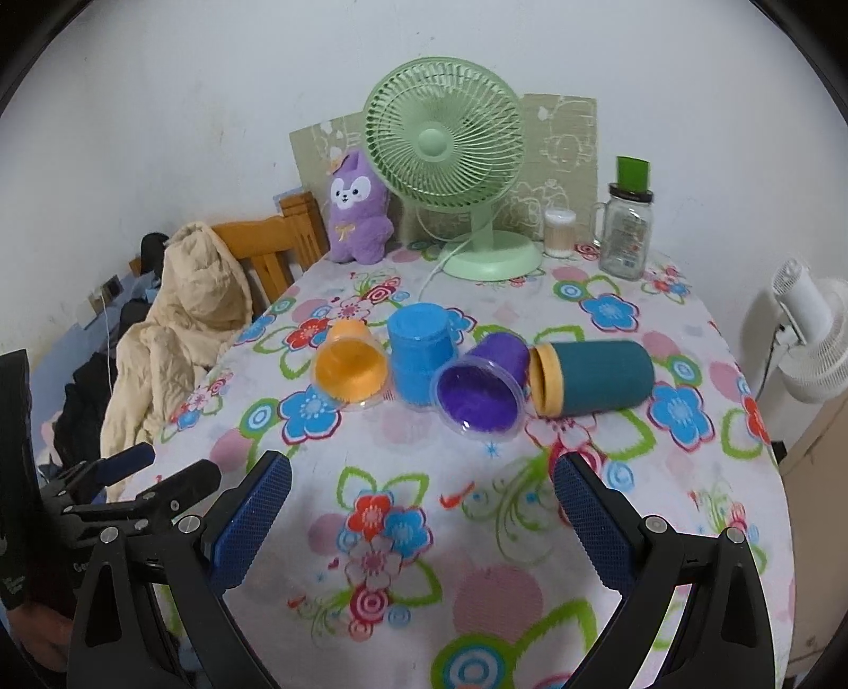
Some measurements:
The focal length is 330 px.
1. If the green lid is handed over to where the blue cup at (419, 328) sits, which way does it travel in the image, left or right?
left
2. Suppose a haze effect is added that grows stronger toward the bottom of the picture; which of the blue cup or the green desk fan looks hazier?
the blue cup
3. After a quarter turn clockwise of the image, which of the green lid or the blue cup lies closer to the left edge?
the blue cup
